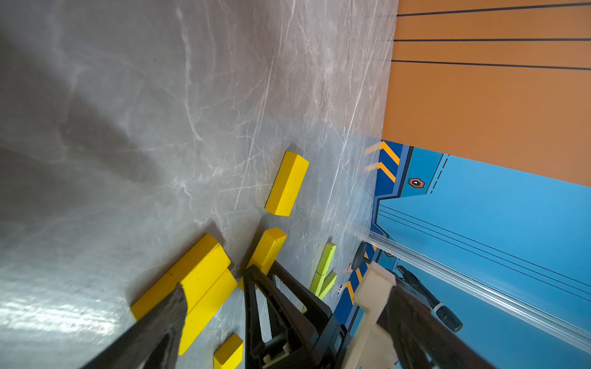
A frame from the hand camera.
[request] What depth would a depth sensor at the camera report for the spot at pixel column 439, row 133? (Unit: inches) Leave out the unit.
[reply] 18.1
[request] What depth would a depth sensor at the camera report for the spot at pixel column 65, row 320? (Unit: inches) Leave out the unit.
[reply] 4.0
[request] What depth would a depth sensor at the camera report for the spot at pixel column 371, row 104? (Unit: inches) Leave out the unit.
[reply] 15.2
